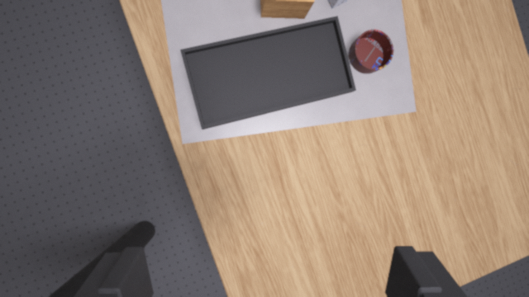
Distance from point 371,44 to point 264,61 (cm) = 18.0
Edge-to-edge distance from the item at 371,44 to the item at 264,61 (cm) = 0.8
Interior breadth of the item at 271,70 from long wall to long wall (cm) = 10.9
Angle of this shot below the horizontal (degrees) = 83
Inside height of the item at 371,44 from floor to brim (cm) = 2.5
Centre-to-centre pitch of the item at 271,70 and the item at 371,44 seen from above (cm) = 16.3
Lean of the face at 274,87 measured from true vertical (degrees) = 90
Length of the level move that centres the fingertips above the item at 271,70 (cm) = 17.0
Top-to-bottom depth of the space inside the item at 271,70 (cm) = 1.1
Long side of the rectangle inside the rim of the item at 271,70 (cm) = 23.7
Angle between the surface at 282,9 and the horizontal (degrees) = 90
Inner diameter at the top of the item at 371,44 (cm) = 5.8
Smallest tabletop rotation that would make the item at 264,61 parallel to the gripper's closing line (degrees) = 14
